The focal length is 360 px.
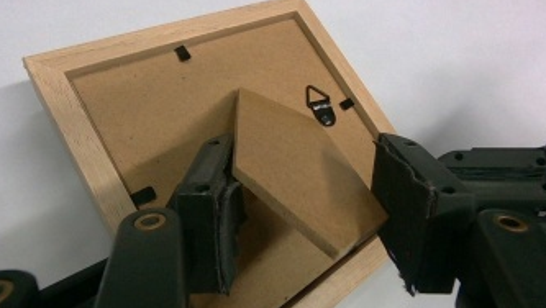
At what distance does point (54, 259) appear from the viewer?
0.122 metres

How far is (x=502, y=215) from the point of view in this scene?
0.220 feet

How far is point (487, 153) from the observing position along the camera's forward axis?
131mm

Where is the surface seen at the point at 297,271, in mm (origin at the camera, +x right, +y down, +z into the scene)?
(9, 41, 124)

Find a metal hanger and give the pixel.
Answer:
(322, 107)

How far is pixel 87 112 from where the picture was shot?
11.7cm

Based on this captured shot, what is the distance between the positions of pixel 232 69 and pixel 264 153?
0.064 m

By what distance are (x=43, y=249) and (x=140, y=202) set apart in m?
0.042

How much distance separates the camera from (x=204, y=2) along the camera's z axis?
0.613ft

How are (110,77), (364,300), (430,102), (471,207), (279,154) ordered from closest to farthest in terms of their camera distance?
(471,207), (279,154), (110,77), (364,300), (430,102)

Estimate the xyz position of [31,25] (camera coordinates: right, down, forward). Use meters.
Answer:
(-0.101, -0.054, 0.149)

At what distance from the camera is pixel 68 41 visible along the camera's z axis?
15.2cm

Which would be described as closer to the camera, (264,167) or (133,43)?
(264,167)

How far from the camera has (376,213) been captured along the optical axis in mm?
88

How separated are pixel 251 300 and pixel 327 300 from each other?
0.087 feet

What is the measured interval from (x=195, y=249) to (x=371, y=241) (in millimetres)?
81

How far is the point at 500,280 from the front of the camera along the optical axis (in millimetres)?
55

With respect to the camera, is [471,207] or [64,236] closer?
[471,207]
